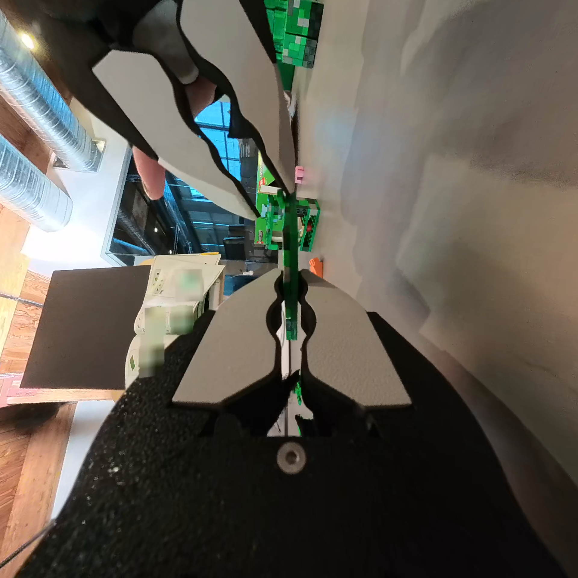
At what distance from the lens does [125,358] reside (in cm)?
53.6

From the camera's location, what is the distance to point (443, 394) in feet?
0.216

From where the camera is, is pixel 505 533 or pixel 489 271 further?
pixel 489 271

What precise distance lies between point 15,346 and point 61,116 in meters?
2.556

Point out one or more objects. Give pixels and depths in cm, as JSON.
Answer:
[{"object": "black board", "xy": [84, 329], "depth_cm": 57.1}, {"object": "white table", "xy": [438, 218], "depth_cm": 11.0}, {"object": "green block build", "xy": [297, 30], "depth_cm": 34.6}]

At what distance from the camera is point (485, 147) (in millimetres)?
89

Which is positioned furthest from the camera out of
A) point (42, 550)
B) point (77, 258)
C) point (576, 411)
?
point (77, 258)

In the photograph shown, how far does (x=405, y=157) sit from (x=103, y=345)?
0.673 metres

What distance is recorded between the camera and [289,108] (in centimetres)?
59.7

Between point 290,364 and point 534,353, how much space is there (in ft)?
1.375

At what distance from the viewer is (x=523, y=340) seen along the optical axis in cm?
7.4

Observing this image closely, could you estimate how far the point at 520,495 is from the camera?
0.239ft

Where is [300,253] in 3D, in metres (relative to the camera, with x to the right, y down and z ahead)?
(0.020, -0.063, 0.428)

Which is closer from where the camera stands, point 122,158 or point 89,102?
point 89,102

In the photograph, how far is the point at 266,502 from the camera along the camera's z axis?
43 millimetres

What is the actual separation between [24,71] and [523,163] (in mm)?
3410

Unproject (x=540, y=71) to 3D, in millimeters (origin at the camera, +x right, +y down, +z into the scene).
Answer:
(75, -65, 72)

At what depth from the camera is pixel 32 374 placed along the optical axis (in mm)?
555
